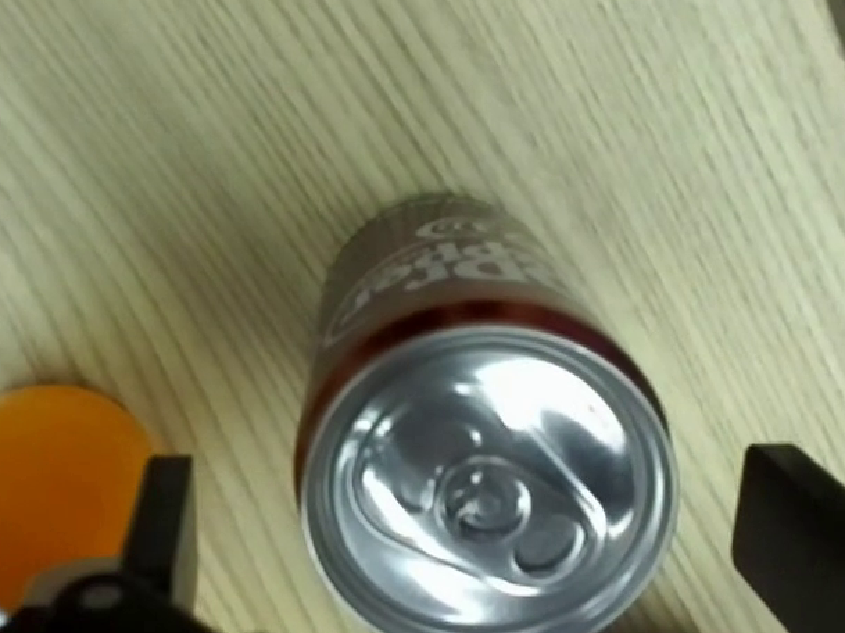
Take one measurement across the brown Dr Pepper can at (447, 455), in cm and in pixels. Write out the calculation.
Physical span ≈ 5.3 cm
Endpoints: (316, 559), (604, 332)
Span in the image = √((604 - 316)² + (559 - 332)²) = 367 px
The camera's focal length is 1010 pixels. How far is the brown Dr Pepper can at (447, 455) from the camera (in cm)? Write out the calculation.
Distance = focal length × physical span / span in the image = 1010 × 5.3 / 367 = 14.6 cm
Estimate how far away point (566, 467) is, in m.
0.14
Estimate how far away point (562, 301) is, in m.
0.15
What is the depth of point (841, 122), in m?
0.22
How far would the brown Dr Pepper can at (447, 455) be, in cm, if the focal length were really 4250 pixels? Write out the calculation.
Distance = focal length × physical span / span in the image = 4250 × 5.3 / 367 = 61.4 cm
